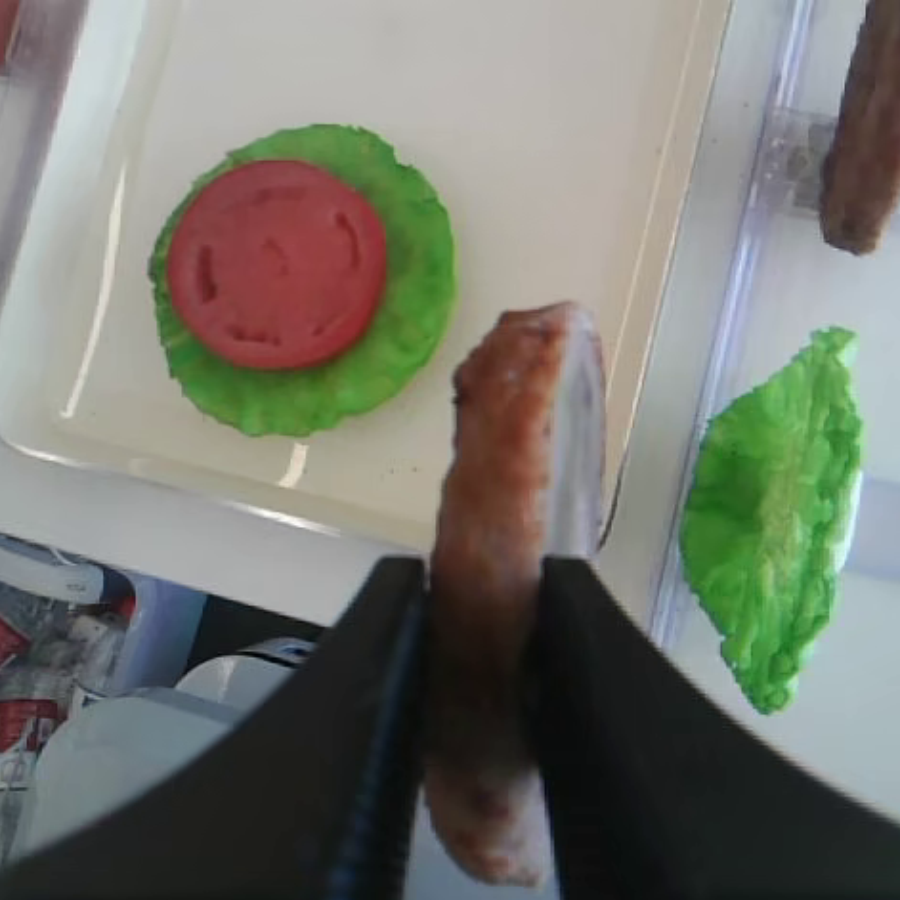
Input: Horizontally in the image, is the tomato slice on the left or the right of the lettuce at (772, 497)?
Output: Left
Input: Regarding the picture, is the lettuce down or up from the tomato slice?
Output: Down
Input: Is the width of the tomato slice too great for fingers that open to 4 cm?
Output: Yep
